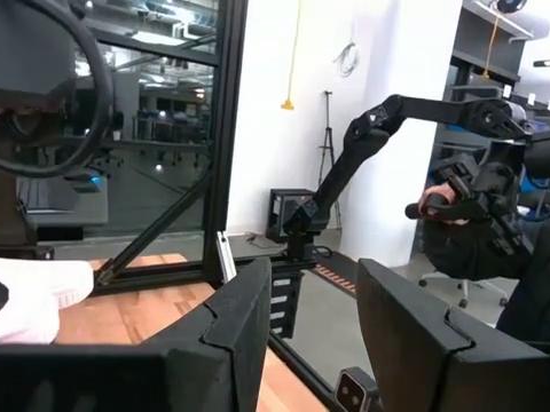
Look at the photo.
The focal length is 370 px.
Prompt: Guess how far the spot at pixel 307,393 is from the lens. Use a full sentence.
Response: In camera coordinates, the spot at pixel 307,393 has a depth of 49.5 centimetres.

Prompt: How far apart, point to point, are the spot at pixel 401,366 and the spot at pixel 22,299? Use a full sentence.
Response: Taking depth into account, the spot at pixel 401,366 and the spot at pixel 22,299 are 31.8 centimetres apart.

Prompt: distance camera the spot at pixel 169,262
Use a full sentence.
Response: The picture puts the spot at pixel 169,262 at a depth of 82.8 centimetres.

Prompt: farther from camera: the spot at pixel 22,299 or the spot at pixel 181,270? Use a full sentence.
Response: Ranking the spot at pixel 22,299 and the spot at pixel 181,270 by depth, the farther comes out as the spot at pixel 181,270.

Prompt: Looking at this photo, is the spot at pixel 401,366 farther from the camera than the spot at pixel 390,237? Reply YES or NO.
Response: NO.

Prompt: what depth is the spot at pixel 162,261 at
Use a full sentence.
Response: The spot at pixel 162,261 lies at roughly 83.6 centimetres from the camera.

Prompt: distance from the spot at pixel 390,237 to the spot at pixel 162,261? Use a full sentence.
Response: In the real scene, the spot at pixel 390,237 and the spot at pixel 162,261 are separated by 278.9 centimetres, point to point.

